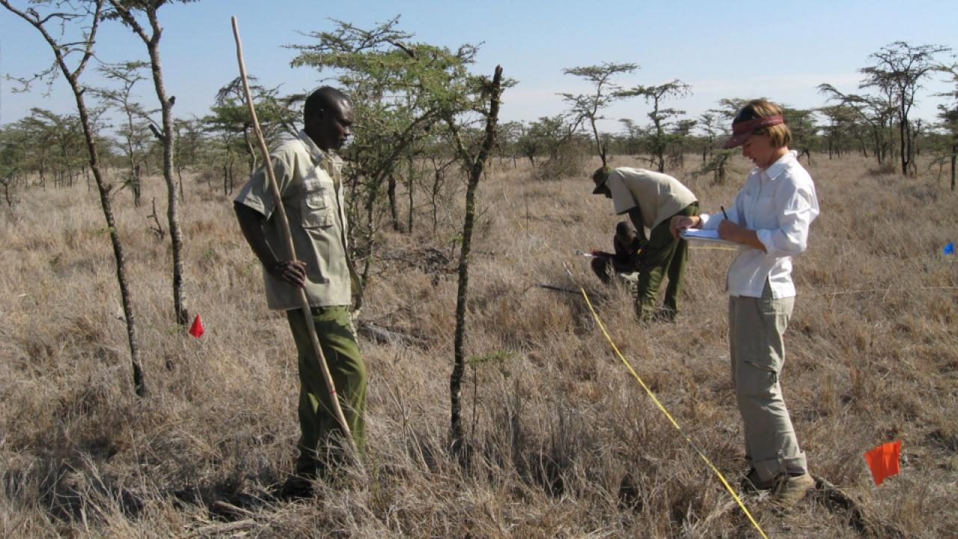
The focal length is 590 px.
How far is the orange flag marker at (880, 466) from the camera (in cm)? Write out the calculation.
Edges: (864, 458), (901, 443)
Actual size across the view ≈ 15.4 cm
Size in the image = √((901 - 864)² + (458 - 443)²) = 40 px
Depth = focal length · actual size / size in the image = 590 · 15.4 / 40 = 227.2 cm
